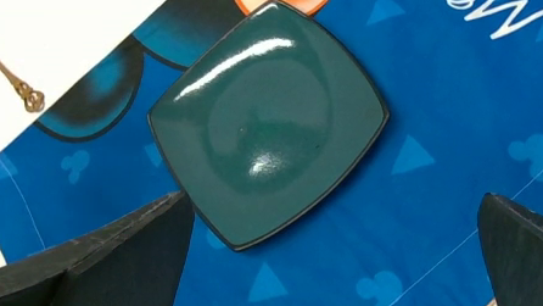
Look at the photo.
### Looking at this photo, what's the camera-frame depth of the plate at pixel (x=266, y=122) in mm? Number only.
416

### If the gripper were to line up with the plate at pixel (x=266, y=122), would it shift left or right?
left

